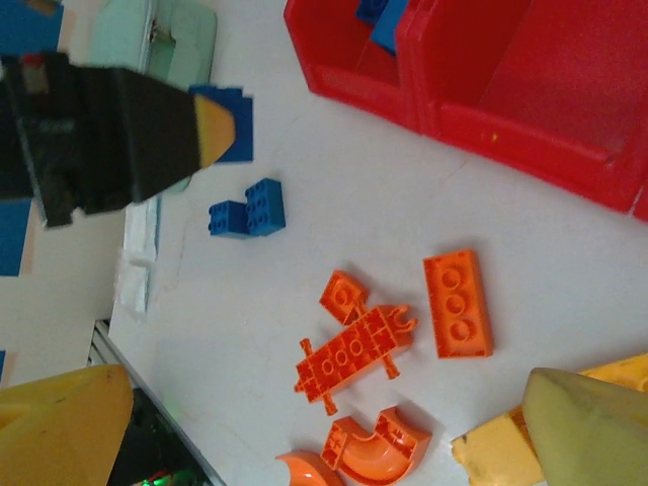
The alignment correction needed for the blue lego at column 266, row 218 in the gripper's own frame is 5.5 cm left and 7.3 cm down.
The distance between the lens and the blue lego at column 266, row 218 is 36.8 cm.
